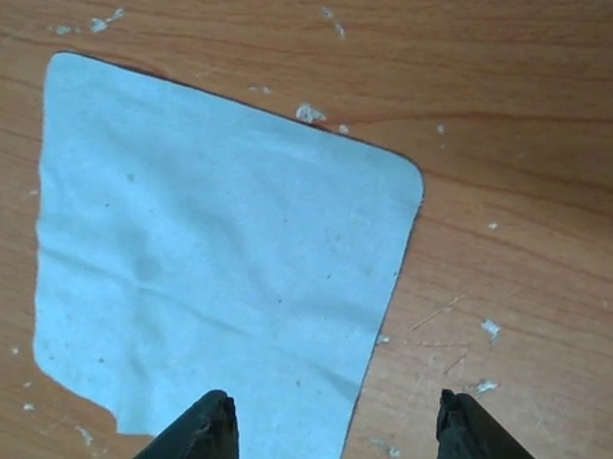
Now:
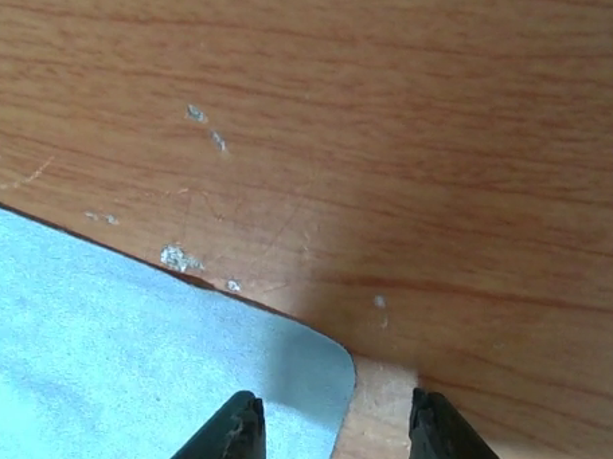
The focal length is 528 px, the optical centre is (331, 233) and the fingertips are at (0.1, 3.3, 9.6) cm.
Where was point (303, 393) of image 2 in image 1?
[387, 204]
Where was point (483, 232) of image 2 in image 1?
[507, 73]
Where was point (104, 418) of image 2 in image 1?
[246, 240]
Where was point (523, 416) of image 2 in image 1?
[539, 209]
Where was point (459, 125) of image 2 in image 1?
[490, 1]
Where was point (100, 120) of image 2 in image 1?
[265, 23]
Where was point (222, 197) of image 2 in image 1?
[339, 67]
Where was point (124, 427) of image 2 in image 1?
[260, 246]
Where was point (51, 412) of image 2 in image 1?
[210, 240]
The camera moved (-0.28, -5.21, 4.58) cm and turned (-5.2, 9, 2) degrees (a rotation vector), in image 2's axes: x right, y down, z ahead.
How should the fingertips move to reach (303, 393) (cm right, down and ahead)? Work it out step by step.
Same point in image 1: (387, 204)
Lens distortion: small
With the camera's turn undone = (387, 204) rotated by (5.2, -9, -2) degrees = (302, 155)
Shift in y = 155 - 393 = -238 px
Pixels from centre = 155 - 233 = -78 px
Depth = (focal length · move down - pixels from centre · move ahead) / shift = (528 · (-5.21) - (-78) · 4.58) / (-238) = (-2750.88 - (-357.24)) / (-238) = -2393.64 / (-238) = 10.1 cm
Right of the camera = (x - centre x) · depth / focal length = (303 - 331) · 10.1 / 528 = -0.5 cm
Down from the camera = (y - centre y) · depth / focal length = (393 - 233) · 10.1 / 528 = 3.1 cm
From the fingertips = (right, down, depth) - fingertips = (-0.5, 3.1, 10.1) - (0.1, 3.3, 9.6) = (-0.6, -0.2, 0.5) cm
Would closing now pinch that exact spot? yes
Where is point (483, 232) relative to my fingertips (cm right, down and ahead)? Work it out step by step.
Same point in image 1: (507, 73)
Lens distortion: small
With the camera's turn undone = (507, 73) rotated by (5.2, -9, -2) degrees = (416, 22)
Shift in y = 22 - 232 = -210 px
Pixels from centre = 22 - 233 = -211 px
Depth = (focal length · move down - pixels from centre · move ahead) / shift = (528 · (-5.21) - (-211) · 4.58) / (-210) = (-2750.88 - (-966.38)) / (-210) = -1784.5 / (-210) = 8.5 cm
Right of the camera = (x - centre x) · depth / focal length = (483 - 331) · 8.5 / 528 = 2.4 cm
Down from the camera = (y - centre y) · depth / focal length = (232 - 233) · 8.5 / 528 = 0.0 cm
From the fingertips = (right, down, depth) - fingertips = (2.4, 0.0, 8.5) - (0.1, 3.3, 9.6) = (2.3, -3.3, -1.1) cm
Would closing now pinch that exact spot? no
